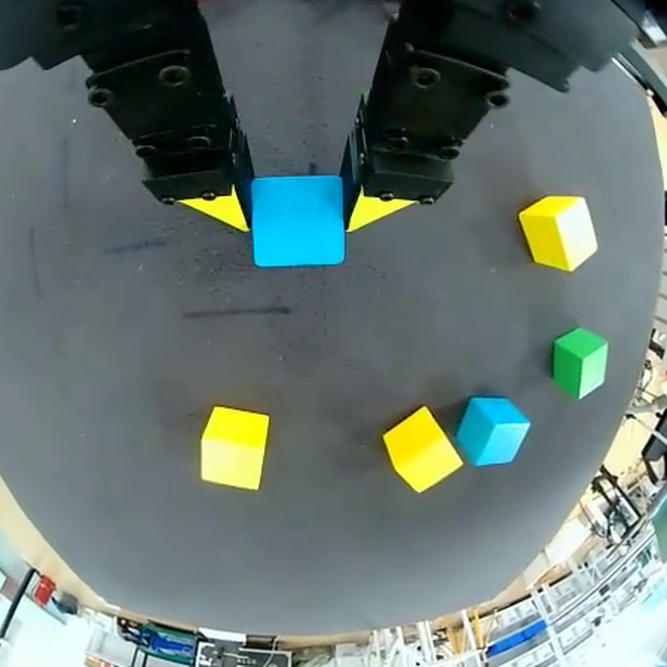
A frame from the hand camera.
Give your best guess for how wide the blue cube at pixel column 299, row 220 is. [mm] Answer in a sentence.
Width-wise, the blue cube at pixel column 299, row 220 comes in at 30 mm.
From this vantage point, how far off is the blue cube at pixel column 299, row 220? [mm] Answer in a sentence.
From where the picture was taken, the blue cube at pixel column 299, row 220 is about 97 mm away.
